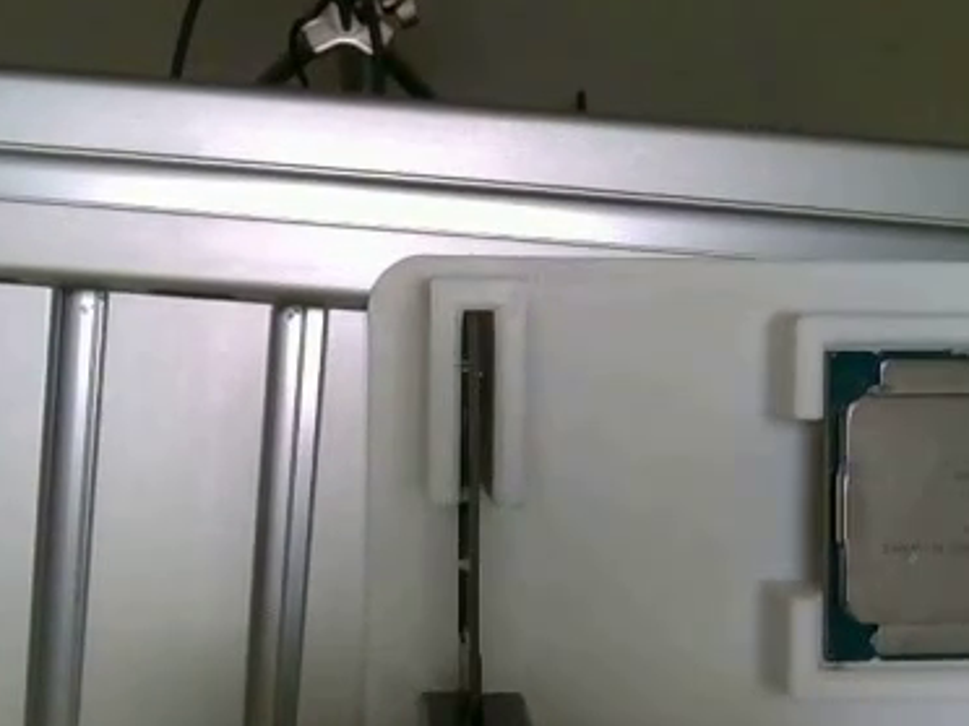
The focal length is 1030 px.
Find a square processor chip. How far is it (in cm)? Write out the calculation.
Position in the image: (959, 552)
Edge pixels: (961, 355), (961, 657)
Span in the image = 657 - 355 = 302 px
Real span ≈ 5.0 cm
Distance from the camera = focal length · real span / span in the image = 1030 · 5.0 / 302 = 17.1 cm
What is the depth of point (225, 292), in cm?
18.7
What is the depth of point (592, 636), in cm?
17.9
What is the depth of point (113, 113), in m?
0.19
